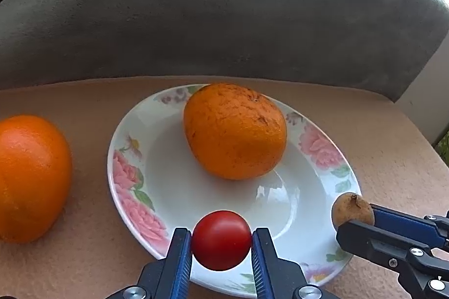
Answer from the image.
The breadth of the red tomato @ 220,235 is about 23 mm.
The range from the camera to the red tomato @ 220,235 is 112 mm.
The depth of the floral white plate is 188 mm.
